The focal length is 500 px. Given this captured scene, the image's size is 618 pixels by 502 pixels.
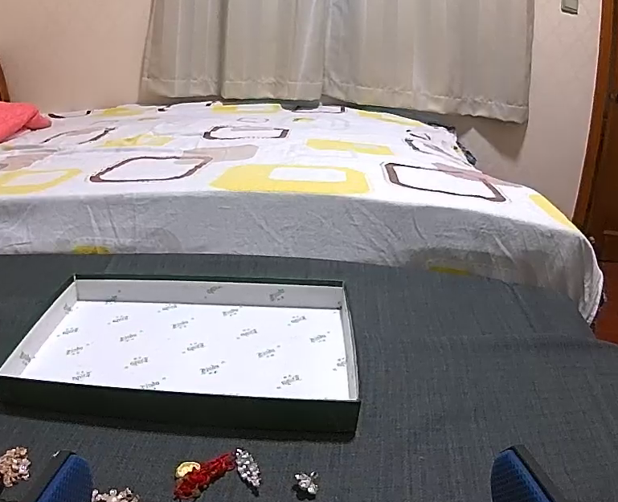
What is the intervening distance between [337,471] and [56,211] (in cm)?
66.6

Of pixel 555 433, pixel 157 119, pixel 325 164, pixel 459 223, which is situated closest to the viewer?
pixel 555 433

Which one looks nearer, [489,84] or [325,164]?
[325,164]

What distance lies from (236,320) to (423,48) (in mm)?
1726

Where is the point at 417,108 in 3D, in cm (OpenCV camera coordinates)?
(44.6, -59.6, 195.5)

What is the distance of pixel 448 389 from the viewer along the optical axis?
43.3cm

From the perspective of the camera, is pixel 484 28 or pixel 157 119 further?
pixel 484 28

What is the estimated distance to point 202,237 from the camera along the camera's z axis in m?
0.75

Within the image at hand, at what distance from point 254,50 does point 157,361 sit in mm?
1752

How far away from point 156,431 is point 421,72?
188.1cm

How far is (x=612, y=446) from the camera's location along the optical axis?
353 millimetres

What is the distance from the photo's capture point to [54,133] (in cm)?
150.2

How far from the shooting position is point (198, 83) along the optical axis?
2012 millimetres

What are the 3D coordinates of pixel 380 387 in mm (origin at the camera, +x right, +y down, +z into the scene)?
(65, 122, 431)

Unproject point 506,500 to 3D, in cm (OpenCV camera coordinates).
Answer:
(4.6, 5.5, 9.5)

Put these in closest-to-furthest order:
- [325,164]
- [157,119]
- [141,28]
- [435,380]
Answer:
[435,380], [325,164], [157,119], [141,28]

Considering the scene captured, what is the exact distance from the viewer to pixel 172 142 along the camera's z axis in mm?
1207

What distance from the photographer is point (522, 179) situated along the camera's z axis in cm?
212.9

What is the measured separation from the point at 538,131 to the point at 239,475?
2154 millimetres

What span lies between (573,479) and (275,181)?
2.075 feet

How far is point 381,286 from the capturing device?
64.6 cm

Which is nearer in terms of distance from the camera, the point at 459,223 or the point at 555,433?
the point at 555,433

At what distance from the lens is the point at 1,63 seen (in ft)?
6.62
